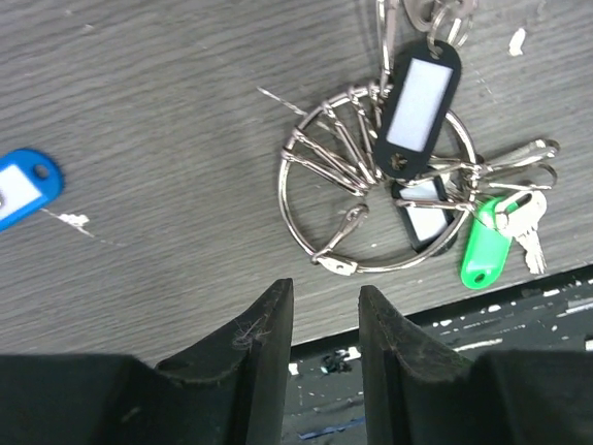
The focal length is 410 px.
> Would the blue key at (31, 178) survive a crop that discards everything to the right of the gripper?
yes
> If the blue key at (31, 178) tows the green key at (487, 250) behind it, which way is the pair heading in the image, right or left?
left
